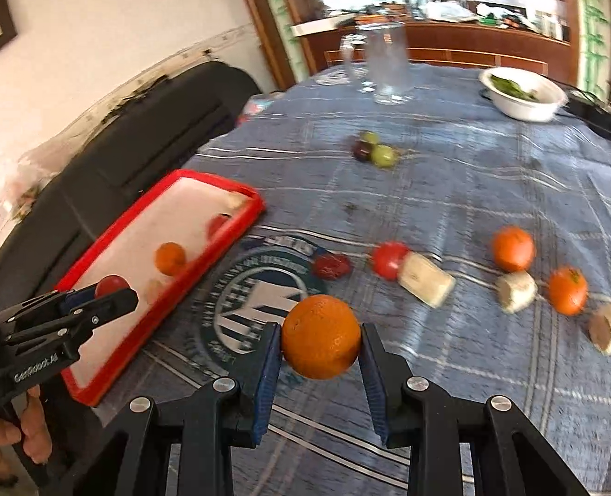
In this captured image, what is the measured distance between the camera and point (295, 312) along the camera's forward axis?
11.5 cm

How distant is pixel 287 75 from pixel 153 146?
92.9 centimetres

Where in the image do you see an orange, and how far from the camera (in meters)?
(320,337), 0.103 meters

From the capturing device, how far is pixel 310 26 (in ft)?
3.279

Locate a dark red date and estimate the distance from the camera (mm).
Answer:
(331, 266), 225 mm

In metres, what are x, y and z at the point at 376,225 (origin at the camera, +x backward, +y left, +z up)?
(-0.258, -0.065, 0.021)

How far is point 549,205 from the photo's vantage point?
0.205m

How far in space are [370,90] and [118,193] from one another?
91.1 cm

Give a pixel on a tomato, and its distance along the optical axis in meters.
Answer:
(388, 258), 0.203 meters

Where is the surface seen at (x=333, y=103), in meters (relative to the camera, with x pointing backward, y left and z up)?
(-0.493, -0.051, 0.275)

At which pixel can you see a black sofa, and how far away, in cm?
[134,136], 90.6 cm

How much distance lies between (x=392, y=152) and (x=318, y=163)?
98 millimetres

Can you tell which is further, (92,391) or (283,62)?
(283,62)

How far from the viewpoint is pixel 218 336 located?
226mm

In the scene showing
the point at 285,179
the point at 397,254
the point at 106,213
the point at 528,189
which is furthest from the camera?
the point at 106,213

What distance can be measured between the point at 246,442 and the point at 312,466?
0.366 feet

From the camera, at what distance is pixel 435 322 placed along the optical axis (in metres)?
0.181

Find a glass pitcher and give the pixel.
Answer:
(387, 64)

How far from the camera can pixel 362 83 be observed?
0.433 metres

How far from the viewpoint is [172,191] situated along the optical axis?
0.400 meters

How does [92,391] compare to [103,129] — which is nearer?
[92,391]

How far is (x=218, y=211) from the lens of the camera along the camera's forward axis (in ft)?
1.124
